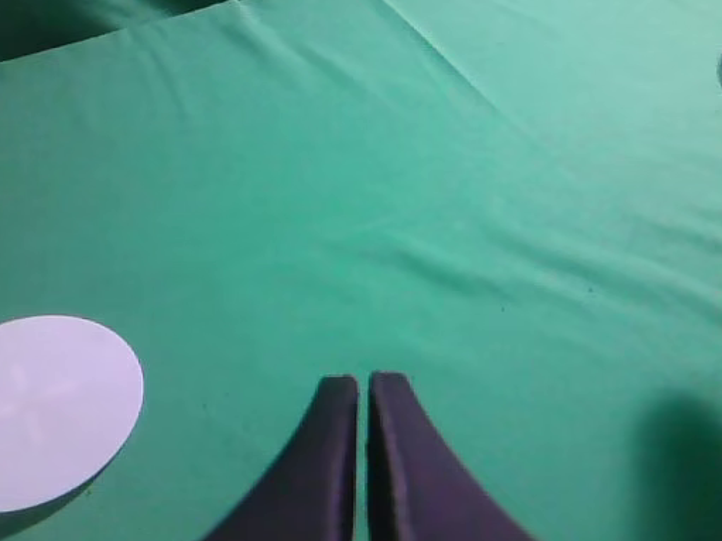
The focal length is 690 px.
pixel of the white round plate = column 21, row 411
